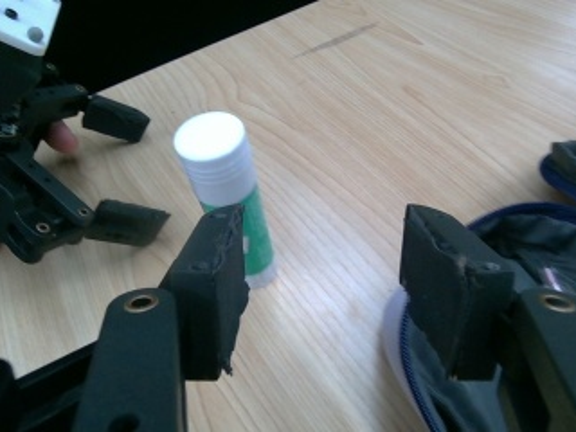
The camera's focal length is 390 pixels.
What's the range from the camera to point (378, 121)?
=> Roughly 276 mm
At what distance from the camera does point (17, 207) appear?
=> Roughly 170 mm
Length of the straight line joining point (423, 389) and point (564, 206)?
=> Roughly 109 mm
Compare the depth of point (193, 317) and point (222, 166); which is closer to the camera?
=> Point (193, 317)
